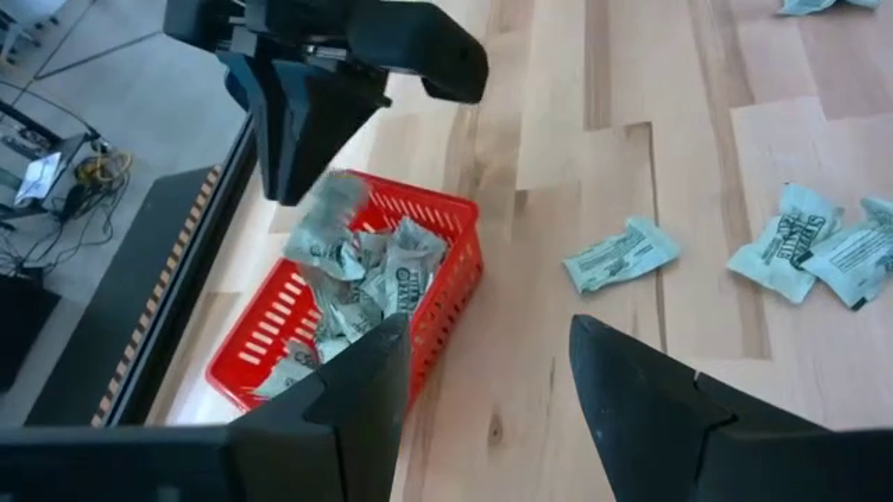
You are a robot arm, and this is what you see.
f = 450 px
how far the red basket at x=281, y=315 from gripper fingers
(Unit: inches) Number only.

8.2

